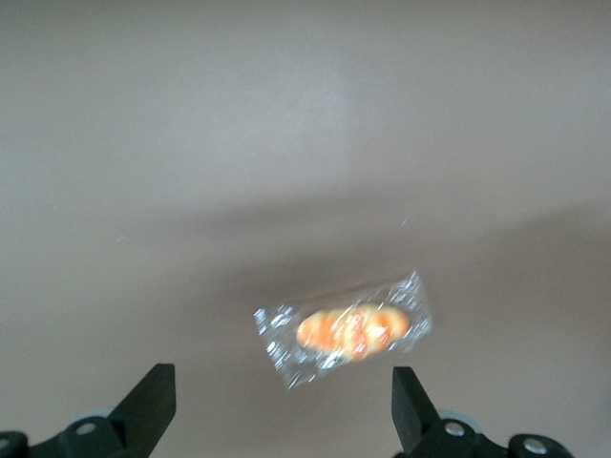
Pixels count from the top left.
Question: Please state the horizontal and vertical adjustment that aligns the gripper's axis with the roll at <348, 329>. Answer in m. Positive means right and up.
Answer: 0.063, -0.109

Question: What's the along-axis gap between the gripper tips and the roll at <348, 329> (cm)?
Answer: 26.9

